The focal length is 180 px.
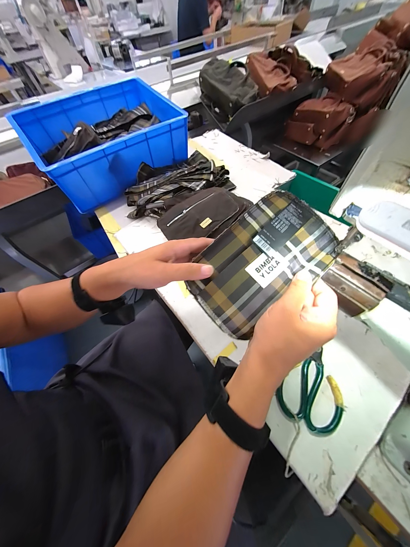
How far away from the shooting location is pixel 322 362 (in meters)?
0.308

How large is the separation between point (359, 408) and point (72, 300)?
483mm

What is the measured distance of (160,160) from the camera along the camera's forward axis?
636 millimetres

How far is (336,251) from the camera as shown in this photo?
0.749ft

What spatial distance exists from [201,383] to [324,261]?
387 millimetres

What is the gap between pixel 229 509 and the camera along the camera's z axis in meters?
0.170

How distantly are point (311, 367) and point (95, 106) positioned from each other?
41.04 inches

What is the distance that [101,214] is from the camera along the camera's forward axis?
59.7 centimetres

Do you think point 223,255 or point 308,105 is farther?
point 308,105

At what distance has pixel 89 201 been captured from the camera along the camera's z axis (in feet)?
1.940

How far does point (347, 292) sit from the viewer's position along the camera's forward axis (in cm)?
22.7

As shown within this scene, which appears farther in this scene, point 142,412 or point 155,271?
point 142,412

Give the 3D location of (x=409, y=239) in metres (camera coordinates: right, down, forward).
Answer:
(0.137, -0.023, 0.119)

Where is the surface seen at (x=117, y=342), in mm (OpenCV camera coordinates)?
(-220, 174, 448)

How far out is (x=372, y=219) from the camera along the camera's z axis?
5.20 inches

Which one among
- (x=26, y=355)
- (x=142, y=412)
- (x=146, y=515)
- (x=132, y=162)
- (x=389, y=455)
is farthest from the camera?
(x=132, y=162)

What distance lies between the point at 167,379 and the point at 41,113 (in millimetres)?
929

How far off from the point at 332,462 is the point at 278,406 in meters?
0.087

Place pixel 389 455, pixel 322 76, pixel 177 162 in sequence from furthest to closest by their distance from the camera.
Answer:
1. pixel 322 76
2. pixel 177 162
3. pixel 389 455

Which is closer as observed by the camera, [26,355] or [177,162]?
[26,355]

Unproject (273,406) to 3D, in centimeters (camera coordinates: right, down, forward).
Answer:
(11.5, 22.2, 29.6)

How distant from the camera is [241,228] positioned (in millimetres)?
247

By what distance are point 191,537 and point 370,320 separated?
11.63 inches
